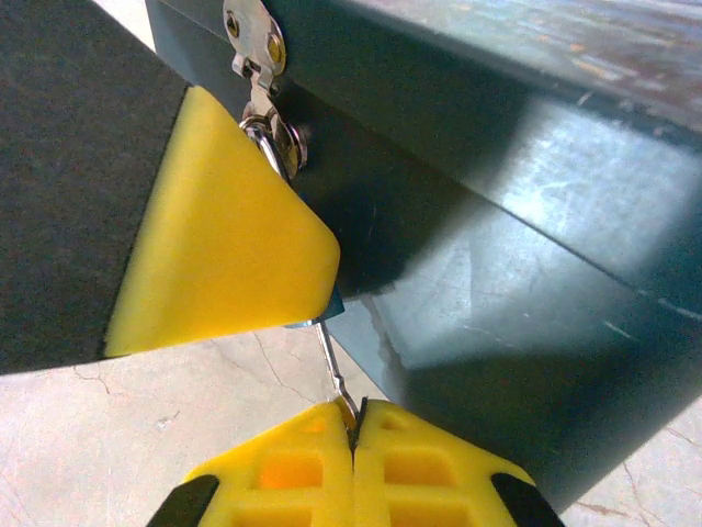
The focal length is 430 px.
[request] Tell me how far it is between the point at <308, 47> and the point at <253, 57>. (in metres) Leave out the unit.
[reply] 0.018
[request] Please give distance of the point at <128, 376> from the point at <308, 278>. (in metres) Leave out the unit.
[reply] 0.167
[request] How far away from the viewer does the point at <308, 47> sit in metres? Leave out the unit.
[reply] 0.070
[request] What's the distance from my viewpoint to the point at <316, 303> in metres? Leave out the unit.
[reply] 0.072
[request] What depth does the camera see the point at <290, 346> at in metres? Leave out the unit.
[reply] 0.179
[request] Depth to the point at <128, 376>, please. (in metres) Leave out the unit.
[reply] 0.198
